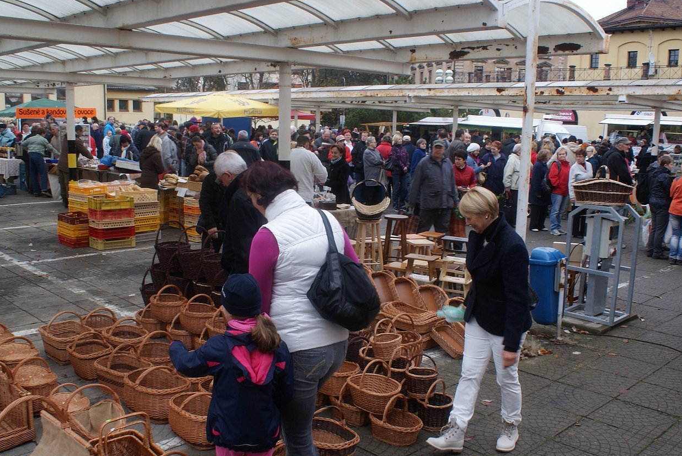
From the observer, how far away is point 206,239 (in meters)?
6.33

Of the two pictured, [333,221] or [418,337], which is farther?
[418,337]

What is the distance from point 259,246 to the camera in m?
2.77

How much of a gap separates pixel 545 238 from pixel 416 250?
5.10 metres

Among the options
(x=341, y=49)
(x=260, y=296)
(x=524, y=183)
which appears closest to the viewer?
(x=260, y=296)

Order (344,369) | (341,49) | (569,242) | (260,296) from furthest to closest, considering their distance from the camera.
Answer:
(341,49)
(569,242)
(344,369)
(260,296)

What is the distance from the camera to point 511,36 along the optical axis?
31.8ft

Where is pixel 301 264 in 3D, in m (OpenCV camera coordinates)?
(-0.18, 0.17, 2.81)

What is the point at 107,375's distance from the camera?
4.64 m

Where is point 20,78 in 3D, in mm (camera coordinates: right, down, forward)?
(-8057, -3765, 15560)

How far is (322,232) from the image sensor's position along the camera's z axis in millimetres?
2881

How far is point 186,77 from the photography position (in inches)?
573

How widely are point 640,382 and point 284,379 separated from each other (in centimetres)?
380

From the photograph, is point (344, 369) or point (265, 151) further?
point (265, 151)

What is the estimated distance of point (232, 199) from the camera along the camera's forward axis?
456 centimetres

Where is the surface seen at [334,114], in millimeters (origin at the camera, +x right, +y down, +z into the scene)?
(-490, -8028, 43964)

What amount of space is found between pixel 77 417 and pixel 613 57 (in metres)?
51.5

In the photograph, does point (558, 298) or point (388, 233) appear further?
point (388, 233)

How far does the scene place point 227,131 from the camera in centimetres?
1821

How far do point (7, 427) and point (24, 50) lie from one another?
30.9 feet

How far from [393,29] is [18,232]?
24.8 feet

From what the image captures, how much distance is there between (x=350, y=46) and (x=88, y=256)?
18.9 ft

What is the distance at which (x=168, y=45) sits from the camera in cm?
909
